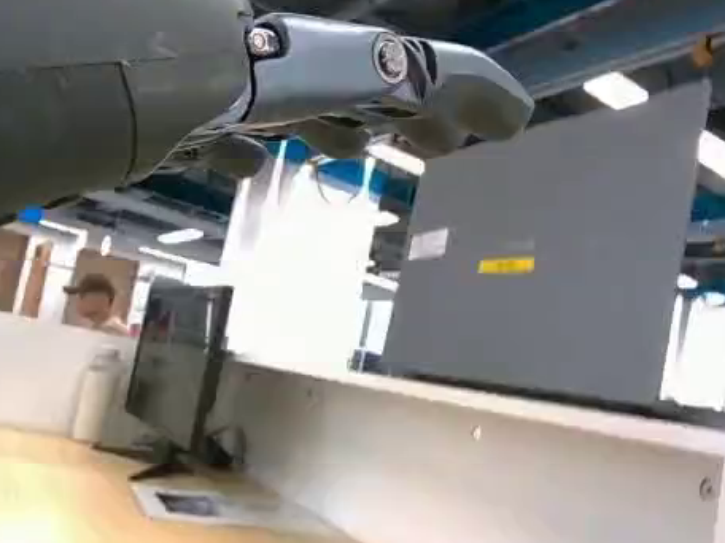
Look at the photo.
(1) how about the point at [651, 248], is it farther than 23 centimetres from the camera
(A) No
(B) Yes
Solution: (B) Yes
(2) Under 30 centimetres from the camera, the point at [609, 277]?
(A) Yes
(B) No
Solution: (B) No
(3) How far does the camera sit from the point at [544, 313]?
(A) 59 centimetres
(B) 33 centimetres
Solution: (A) 59 centimetres
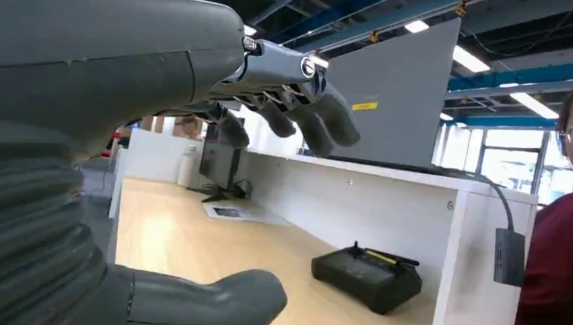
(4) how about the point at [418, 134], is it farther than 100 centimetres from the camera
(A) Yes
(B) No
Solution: (B) No
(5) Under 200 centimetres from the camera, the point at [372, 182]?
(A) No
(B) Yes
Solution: (B) Yes
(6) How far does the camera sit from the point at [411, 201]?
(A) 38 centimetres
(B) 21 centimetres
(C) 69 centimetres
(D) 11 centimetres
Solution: (C) 69 centimetres
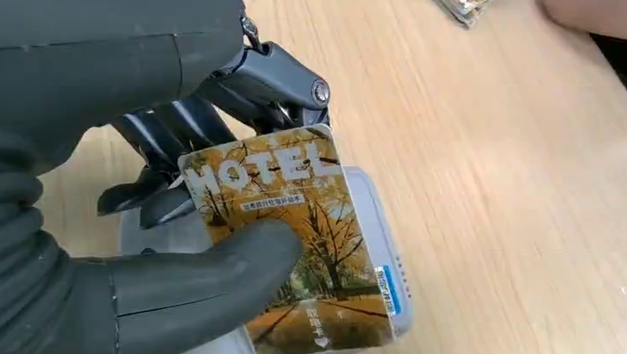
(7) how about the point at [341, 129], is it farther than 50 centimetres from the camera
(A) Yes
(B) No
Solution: (B) No
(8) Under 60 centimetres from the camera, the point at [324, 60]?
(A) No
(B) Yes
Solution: (B) Yes
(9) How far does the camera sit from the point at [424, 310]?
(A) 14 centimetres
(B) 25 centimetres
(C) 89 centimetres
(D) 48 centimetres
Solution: (B) 25 centimetres
